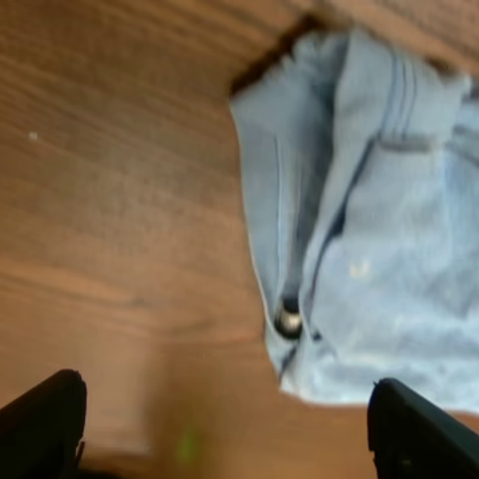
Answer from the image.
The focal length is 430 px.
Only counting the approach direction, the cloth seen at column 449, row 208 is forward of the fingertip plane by 82 mm.
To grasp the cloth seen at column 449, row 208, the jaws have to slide right.
